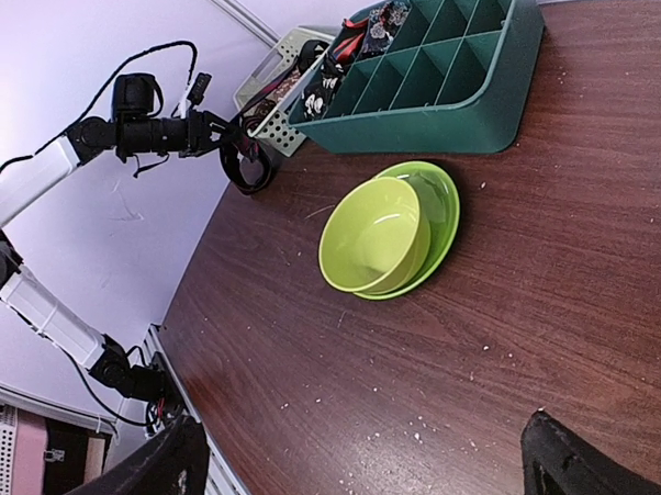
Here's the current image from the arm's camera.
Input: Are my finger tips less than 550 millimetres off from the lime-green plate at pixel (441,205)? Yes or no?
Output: yes
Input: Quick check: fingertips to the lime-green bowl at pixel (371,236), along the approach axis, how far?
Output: Something like 11.3 inches.
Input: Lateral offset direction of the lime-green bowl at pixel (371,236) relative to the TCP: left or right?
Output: right
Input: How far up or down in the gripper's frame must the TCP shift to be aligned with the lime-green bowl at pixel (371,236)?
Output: Go 2.3 inches down.
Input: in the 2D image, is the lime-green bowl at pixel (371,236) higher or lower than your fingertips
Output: The lime-green bowl at pixel (371,236) is higher in the 2D image.
